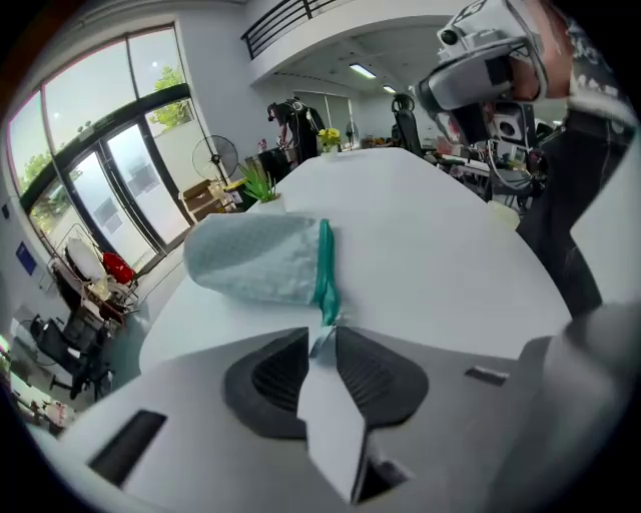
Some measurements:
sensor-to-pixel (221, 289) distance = 14.7cm
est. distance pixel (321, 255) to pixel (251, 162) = 296.2cm
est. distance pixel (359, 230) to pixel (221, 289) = 19.9cm
